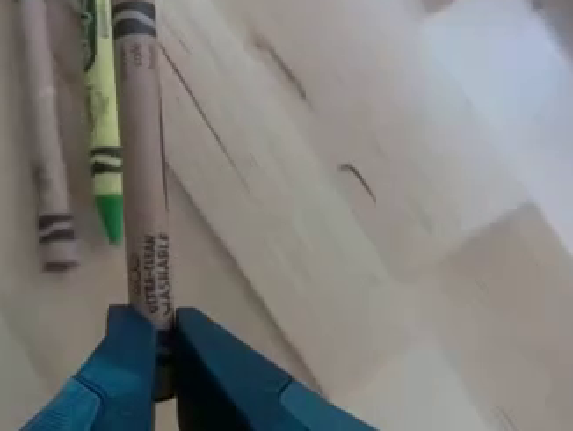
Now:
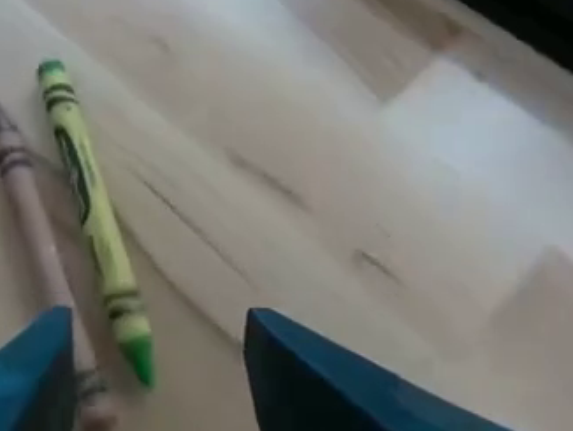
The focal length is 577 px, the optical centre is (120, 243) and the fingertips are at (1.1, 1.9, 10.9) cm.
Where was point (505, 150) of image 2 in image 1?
[529, 93]
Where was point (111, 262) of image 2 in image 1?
[104, 119]
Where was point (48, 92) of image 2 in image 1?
out of view
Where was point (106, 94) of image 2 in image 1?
out of view
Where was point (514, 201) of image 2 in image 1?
[515, 148]
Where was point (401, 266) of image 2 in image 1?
[382, 185]
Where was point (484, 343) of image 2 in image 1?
[436, 279]
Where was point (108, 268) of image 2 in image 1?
[99, 123]
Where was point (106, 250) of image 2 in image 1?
[101, 105]
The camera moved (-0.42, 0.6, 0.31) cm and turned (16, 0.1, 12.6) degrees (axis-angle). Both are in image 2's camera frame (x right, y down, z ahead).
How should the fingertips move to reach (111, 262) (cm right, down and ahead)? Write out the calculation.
Same point in image 1: (104, 119)
Lens distortion: small
With the camera's turn undone = (104, 119) rotated by (-16, -0.1, -12.6) degrees = (95, 287)
Shift in y = 287 - 262 = 25 px
Pixels from centre = 287 - 243 = 44 px
Depth = (focal length · move down - pixels from centre · move ahead) / shift = (577 · 0.6 - 44 · 0.31) / 25 = (346.2 - 13.64) / 25 = 332.56 / 25 = 13.3 cm
Right of the camera = (x - centre x) · depth / focal length = (111 - 120) · 13.3 / 577 = -0.2 cm
Down from the camera = (y - centre y) · depth / focal length = (262 - 243) · 13.3 / 577 = 0.4 cm
Offset = (right, down, depth) - fingertips = (-0.2, 0.4, 13.3) - (1.1, 1.9, 10.9) = (-1.3, -1.5, 2.4) cm
Is that point where the fingertips would close? no
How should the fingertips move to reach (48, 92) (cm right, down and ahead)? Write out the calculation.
Same point in image 1: out of view, so can't triangulate
Depth by eye ≈ 15.8 cm
Right of the camera = (x - centre x) · depth / focal length = (48 - 120) · 15.8 / 577 = -2.0 cm
Down from the camera = (y - centre y) · depth / focal length = (92 - 243) · 15.8 / 577 = -4.1 cm
Offset = (right, down, depth) - fingertips = (-2.0, -4.1, 15.8) - (1.1, 1.9, 10.9) = (-3.1, -6.0, 4.9) cm
Is that point where the fingertips would close? no
